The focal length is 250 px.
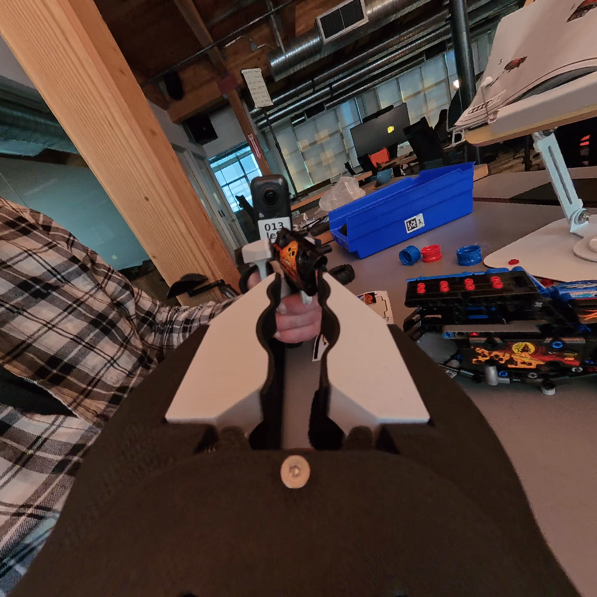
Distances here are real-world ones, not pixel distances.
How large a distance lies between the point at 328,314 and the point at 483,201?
27.56 inches

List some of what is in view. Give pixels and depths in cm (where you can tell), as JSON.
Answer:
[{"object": "white stand", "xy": [560, 177], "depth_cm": 30.5}, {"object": "black tyre", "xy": [345, 273], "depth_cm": 48.4}, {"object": "blue bin", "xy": [404, 210], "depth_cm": 53.1}, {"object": "orange flame sticker", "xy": [292, 260], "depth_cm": 15.3}, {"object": "sticker sheet", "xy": [378, 303]}]

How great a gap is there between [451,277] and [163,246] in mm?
766

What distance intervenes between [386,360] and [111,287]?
0.416 meters

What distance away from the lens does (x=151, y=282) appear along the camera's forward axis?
2961mm

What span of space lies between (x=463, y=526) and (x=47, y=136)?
401.9 centimetres

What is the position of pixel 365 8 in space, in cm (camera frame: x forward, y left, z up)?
(353.1, -94.0, 409.2)

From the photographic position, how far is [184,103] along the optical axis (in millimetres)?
4487

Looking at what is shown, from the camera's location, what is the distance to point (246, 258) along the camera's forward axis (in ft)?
0.698

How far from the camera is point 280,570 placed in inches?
1.50

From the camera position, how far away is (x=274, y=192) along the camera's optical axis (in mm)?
293

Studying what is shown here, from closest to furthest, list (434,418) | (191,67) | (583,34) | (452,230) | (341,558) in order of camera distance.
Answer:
(341,558), (434,418), (583,34), (452,230), (191,67)

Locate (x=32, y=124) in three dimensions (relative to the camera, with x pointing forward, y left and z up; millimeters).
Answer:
(2345, 2488, 1629)

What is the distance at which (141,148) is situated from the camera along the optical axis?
0.645 metres

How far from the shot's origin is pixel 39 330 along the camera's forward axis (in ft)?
0.779

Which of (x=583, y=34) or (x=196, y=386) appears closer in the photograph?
(x=196, y=386)

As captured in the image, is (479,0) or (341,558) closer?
(341,558)

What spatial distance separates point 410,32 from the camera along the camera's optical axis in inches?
187.30
